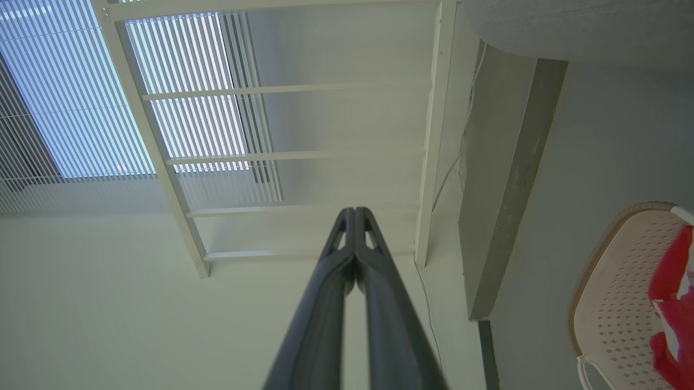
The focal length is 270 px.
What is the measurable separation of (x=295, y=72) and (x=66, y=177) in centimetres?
114.4

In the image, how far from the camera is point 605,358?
1.235 feet

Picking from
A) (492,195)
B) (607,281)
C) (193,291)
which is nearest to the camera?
(607,281)

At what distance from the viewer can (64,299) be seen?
1020mm

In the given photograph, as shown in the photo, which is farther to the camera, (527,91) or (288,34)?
(288,34)

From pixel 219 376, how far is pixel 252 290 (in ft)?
0.980

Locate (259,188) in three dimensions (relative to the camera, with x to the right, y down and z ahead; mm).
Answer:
(-360, -23, 1091)

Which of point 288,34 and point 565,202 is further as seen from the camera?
point 288,34

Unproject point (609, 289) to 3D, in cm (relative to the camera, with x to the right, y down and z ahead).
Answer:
(38.1, 13.9, 37.0)

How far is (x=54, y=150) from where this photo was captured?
1.085m

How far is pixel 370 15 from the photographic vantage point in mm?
813

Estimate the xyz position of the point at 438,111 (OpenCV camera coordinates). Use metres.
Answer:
(0.249, -0.226, 0.723)

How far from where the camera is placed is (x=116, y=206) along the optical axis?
1167 mm

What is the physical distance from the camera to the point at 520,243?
750mm

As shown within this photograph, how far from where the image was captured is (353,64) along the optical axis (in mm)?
882

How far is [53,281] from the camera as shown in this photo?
1046mm

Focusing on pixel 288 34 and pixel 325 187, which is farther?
pixel 325 187

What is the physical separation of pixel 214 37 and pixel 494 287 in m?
1.158

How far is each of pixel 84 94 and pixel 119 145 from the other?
0.713 feet

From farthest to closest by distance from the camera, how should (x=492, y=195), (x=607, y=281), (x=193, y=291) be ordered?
(x=193, y=291) → (x=492, y=195) → (x=607, y=281)

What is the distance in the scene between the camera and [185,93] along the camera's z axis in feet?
2.411

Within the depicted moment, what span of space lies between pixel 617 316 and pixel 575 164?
0.307 meters

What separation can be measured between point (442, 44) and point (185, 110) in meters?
0.762
